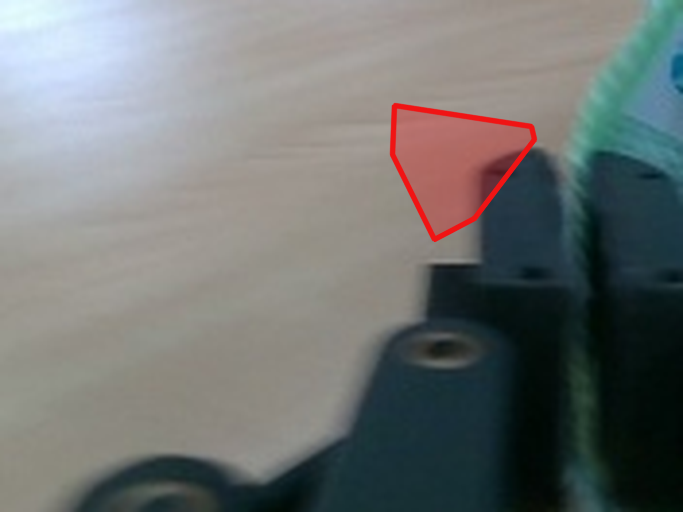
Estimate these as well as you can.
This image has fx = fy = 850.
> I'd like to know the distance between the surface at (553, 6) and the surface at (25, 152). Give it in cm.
21.0
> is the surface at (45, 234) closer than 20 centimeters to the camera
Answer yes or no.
no
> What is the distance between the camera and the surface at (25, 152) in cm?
28.1
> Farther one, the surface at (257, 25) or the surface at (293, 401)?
surface at (257, 25)
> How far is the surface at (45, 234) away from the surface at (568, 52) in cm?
20.0
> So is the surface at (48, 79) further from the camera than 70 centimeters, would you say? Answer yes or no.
no
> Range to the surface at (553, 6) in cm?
34.8
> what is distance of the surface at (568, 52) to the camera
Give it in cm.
32.6
